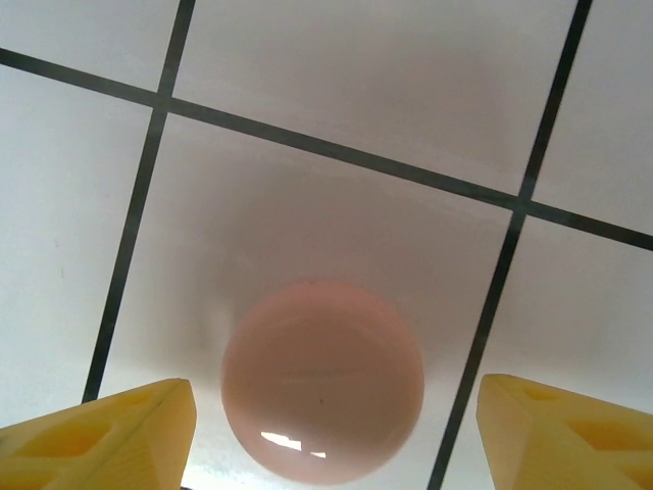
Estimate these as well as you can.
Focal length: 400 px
Pixel (74, 197) has a depth from the camera of 4.2 inches.
Measured from the camera, pixel (595, 59) is 4.2 inches away.
Seen from the camera, pixel (319, 46) lies at a depth of 4.1 inches.
The depth of pixel (636, 170) is 4.3 inches.
The distance of pixel (319, 46) from pixel (114, 375) is about 4.1 inches.
As far as I can tell, pixel (45, 234) is 4.2 inches from the camera.
